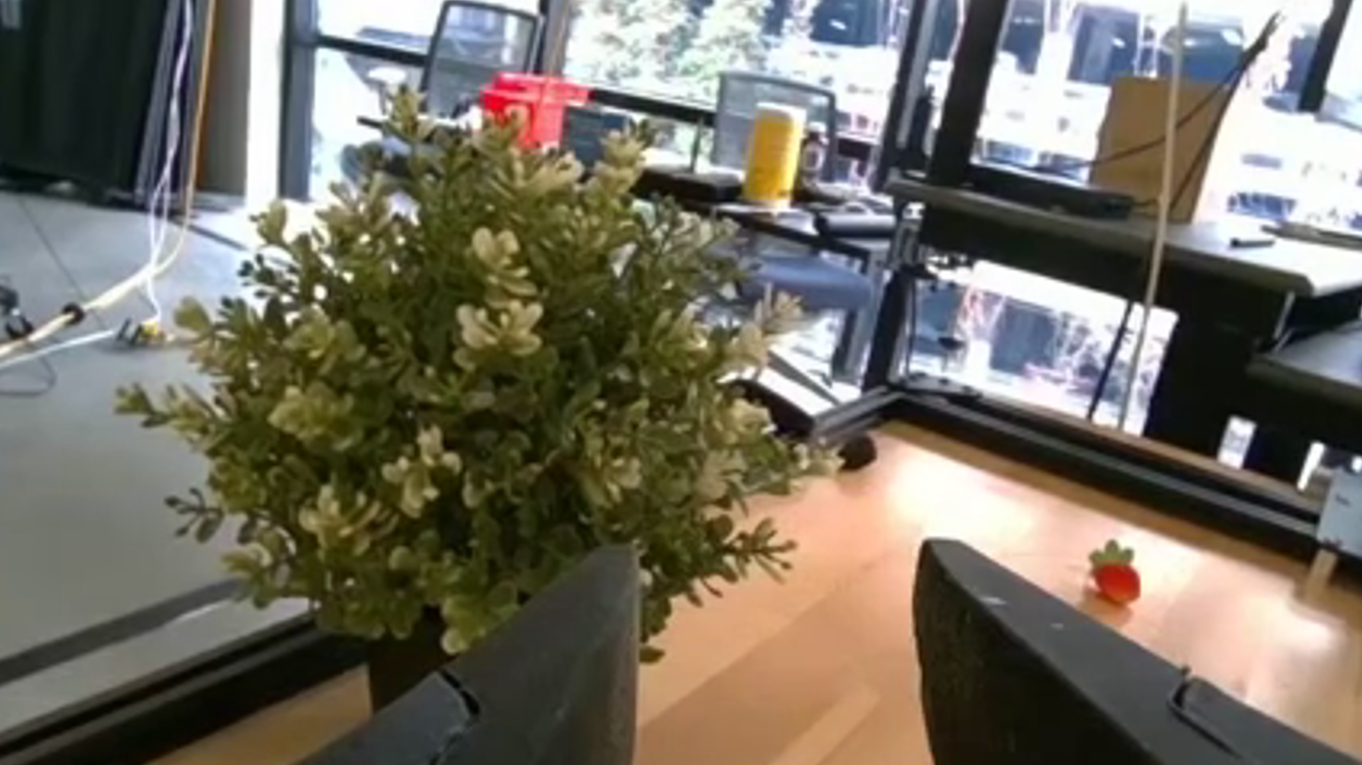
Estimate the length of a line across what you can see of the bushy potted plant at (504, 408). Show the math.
Real size ≈ 15.5 cm
Endpoints: (307, 599), (702, 217)
Size in pixels = √((702 - 307)² + (599 - 217)²) = 549 px
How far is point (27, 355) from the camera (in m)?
2.397
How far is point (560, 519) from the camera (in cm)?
27.6
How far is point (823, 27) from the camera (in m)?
2.973
